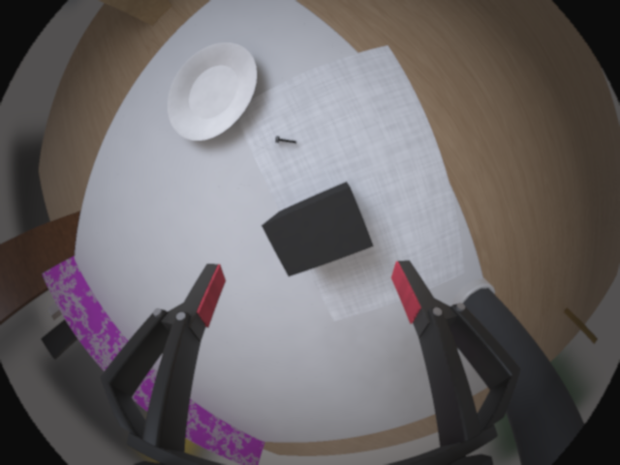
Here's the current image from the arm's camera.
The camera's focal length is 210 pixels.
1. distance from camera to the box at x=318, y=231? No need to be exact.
Estimated at 203mm.
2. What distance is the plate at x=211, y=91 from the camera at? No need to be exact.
That's 231mm.
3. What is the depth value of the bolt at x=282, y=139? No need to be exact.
243mm from the camera.
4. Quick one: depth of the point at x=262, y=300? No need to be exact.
332mm.
